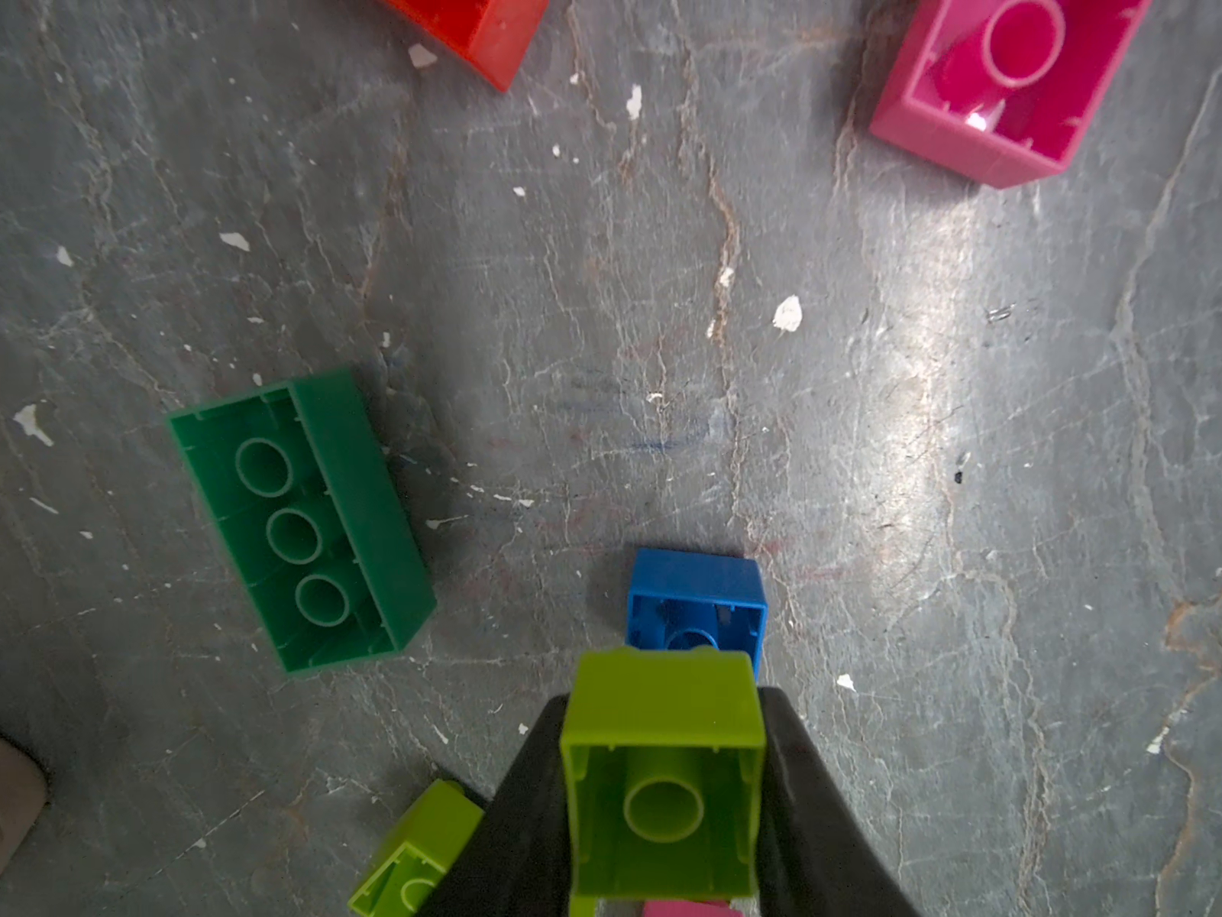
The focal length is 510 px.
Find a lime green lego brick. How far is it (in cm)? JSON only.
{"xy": [664, 743], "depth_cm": 7.5}
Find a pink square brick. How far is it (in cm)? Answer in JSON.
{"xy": [1005, 68], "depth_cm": 9.2}
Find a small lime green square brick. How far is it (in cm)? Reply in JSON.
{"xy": [419, 851], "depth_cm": 14.2}
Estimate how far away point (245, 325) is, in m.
0.128
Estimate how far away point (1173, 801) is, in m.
0.150
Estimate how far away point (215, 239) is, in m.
0.122
